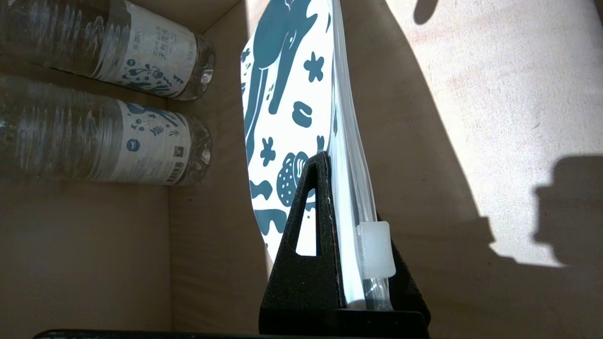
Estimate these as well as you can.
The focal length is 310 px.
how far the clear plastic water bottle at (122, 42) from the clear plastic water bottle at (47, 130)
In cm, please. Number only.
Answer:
8.9
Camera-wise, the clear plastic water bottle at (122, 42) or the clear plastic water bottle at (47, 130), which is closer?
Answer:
clear plastic water bottle at (47, 130)
